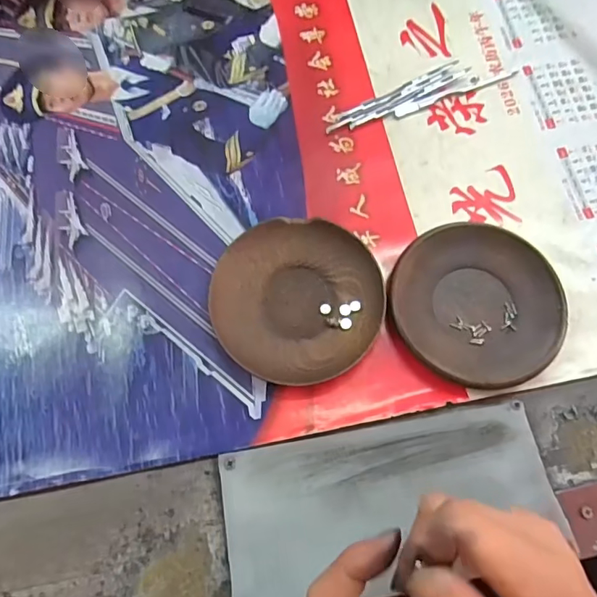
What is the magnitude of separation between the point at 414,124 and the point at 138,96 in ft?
0.73

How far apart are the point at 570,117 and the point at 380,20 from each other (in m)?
0.18

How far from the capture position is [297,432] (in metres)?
0.32

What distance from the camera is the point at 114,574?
29.5 centimetres

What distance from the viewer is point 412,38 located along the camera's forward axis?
0.42 m

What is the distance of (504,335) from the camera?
33.4 cm

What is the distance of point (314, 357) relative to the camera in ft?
1.07

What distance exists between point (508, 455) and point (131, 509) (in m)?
0.23

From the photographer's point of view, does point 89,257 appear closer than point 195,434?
No

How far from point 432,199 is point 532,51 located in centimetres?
17.2

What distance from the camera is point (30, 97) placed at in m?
0.40

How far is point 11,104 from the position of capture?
0.40 meters

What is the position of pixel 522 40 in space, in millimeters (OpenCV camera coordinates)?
(191, -220, 425)

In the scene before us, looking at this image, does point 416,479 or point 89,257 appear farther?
point 89,257

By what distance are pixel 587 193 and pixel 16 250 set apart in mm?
427

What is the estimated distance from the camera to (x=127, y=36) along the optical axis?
421 mm

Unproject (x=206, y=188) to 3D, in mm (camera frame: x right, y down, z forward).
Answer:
(-69, -83, 376)

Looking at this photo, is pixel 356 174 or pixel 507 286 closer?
pixel 507 286

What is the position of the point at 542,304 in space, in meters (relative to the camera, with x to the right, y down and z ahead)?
(0.163, 0.004, 0.334)

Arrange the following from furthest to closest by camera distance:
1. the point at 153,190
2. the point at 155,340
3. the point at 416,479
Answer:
the point at 153,190
the point at 155,340
the point at 416,479

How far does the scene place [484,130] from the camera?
1.301ft

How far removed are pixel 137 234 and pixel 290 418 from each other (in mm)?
173

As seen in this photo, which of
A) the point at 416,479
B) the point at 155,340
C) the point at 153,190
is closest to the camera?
the point at 416,479
